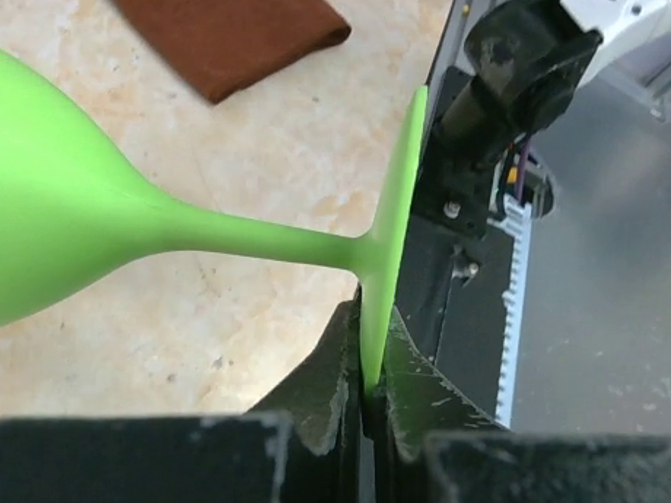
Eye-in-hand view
Is the surface at x=614, y=311 less than 20 cm from the camera? Answer yes or no.
no
Of the surface at x=220, y=394 and the surface at x=632, y=31, which sits deeper in the scene?
the surface at x=632, y=31
From the camera, how far is the surface at x=582, y=407?
42.1 cm
Between the surface at x=613, y=10 and the surface at x=35, y=149, what's closest to the camera?
the surface at x=35, y=149
So is the surface at x=445, y=309 further from the camera than 100 cm, would you say? Answer yes or no.
no
How far does the surface at x=220, y=394 sit from the surface at x=582, y=407?
27.1 cm
